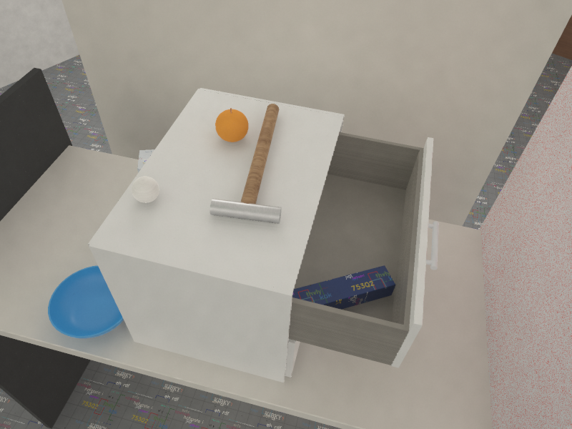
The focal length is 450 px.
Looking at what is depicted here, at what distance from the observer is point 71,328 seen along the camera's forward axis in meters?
0.901

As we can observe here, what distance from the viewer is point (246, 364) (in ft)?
2.766

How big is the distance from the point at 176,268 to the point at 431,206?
95.7 centimetres

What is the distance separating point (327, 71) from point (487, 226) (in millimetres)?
554

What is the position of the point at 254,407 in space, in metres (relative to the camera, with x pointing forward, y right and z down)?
(1.591, -0.113, 0.689)

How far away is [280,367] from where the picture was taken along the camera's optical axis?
81.2cm

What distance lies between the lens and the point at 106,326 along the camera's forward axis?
0.919 m

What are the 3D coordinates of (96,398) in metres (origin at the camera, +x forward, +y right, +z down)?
(1.591, -0.676, 0.656)

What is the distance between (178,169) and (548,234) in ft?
2.123

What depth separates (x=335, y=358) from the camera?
0.899 metres

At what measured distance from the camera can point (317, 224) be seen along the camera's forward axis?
91.6cm

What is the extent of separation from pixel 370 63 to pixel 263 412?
1211 millimetres

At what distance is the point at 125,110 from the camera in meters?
1.404

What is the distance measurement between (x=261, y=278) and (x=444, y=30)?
0.725 m

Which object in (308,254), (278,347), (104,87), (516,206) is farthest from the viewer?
(104,87)

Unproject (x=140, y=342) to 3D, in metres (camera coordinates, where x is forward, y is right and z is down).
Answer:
(0.899, -0.293, 0.257)

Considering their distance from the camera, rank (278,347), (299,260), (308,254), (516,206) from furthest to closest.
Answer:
1. (516,206)
2. (308,254)
3. (278,347)
4. (299,260)

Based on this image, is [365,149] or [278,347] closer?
[278,347]

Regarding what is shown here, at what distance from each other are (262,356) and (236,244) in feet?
0.791

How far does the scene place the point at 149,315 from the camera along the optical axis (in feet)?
2.609

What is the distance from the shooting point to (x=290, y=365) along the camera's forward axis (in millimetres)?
819

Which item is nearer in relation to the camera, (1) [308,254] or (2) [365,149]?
(1) [308,254]

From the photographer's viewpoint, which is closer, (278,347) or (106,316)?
(278,347)
